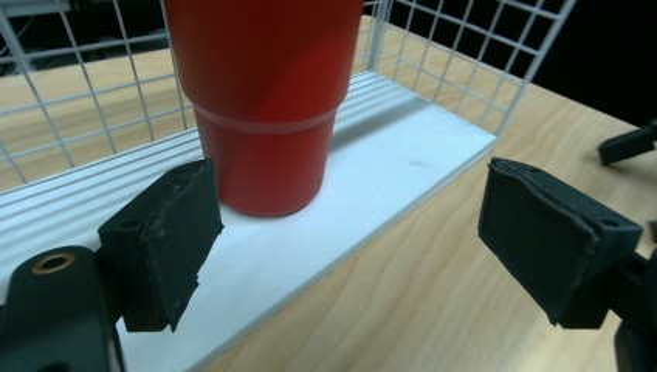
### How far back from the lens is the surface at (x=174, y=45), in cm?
14.0 cm

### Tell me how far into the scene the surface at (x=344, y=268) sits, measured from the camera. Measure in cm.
19.7 cm

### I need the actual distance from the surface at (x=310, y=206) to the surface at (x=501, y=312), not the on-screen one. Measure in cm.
12.5 cm

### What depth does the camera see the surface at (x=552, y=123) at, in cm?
36.1 cm

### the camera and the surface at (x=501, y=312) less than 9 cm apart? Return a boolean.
false

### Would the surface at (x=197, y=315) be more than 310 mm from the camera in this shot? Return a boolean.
false

